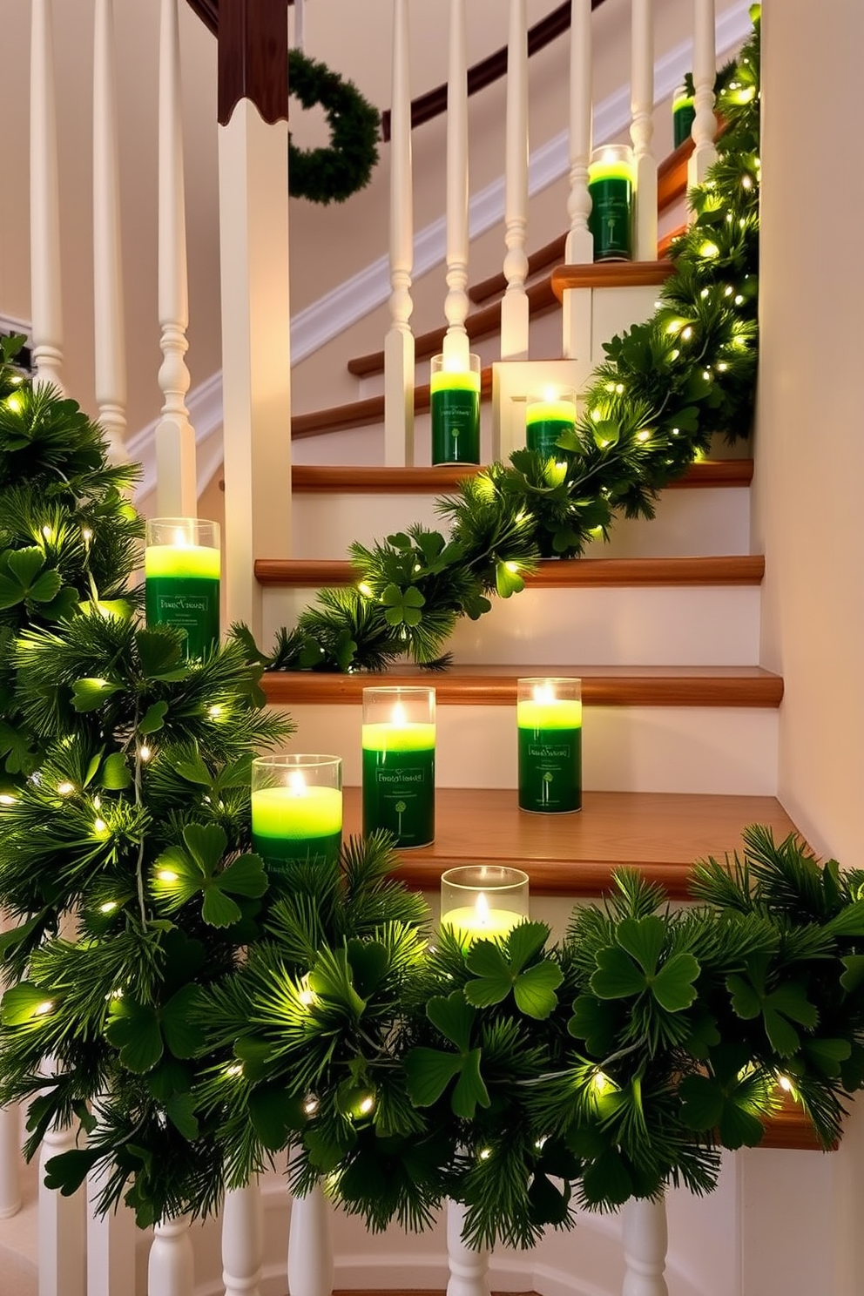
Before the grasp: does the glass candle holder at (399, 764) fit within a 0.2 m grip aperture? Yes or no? Yes
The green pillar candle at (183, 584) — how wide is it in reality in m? Approx. 0.10 m
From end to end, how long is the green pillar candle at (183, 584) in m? Approx. 0.19 m
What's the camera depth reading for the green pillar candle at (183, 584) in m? Approx. 1.80 m
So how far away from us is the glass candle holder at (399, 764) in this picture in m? Approx. 1.70 m
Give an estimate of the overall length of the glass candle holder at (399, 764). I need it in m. Approx. 0.20 m
